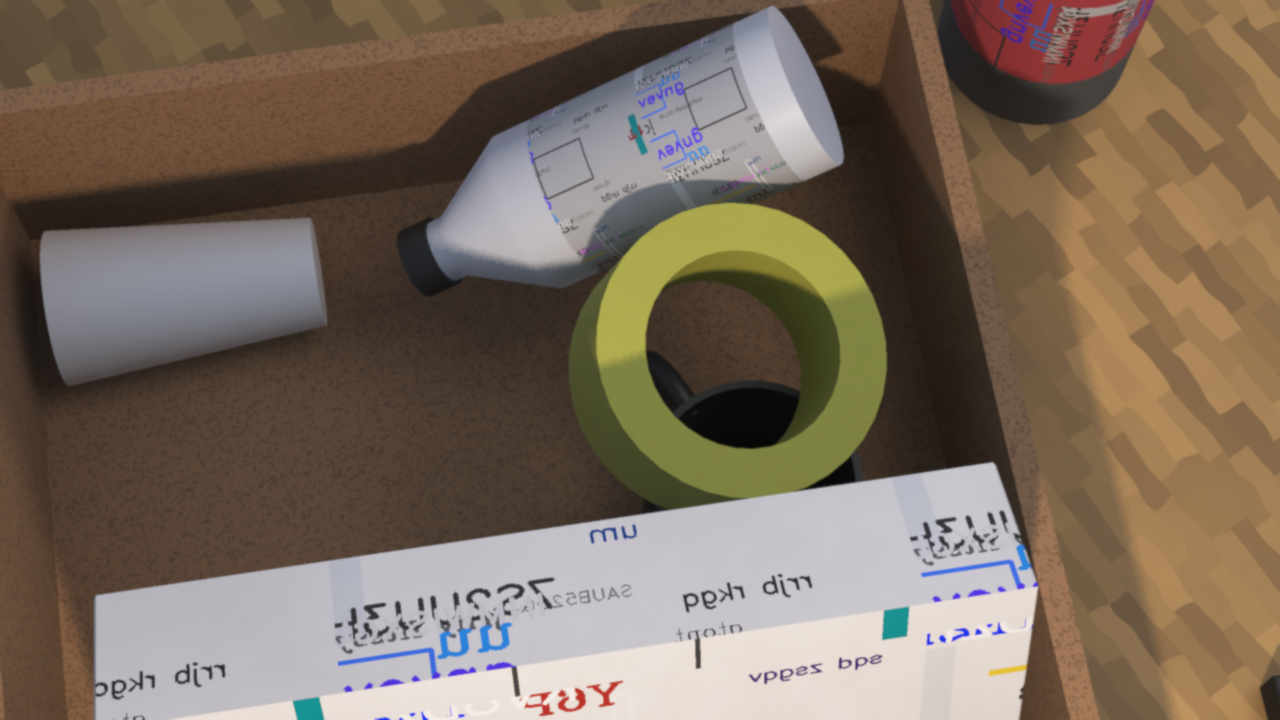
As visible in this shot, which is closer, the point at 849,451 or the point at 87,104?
the point at 849,451

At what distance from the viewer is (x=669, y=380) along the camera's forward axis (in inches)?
37.14

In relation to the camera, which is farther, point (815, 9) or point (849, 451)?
point (815, 9)

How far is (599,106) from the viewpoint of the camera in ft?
2.983

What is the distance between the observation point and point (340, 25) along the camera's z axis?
1.081 metres

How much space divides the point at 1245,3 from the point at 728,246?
350mm

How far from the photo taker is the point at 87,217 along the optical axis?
1.024 meters

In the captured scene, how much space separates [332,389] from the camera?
101.3cm

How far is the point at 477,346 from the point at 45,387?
0.187m

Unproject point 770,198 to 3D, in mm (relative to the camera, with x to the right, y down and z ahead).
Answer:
(58, -72, 1050)

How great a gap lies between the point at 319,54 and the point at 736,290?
0.707 feet

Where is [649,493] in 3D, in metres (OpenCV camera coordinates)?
(0.004, 0.051, 0.893)

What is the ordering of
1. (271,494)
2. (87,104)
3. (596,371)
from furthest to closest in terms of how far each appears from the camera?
(271,494)
(87,104)
(596,371)

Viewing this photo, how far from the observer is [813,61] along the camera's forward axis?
39.34 inches

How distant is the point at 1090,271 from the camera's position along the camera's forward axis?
104.3 cm

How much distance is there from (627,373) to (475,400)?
166mm

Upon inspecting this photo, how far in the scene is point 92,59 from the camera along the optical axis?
107.2 centimetres

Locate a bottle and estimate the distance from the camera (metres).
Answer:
(633, 161), 0.898 metres
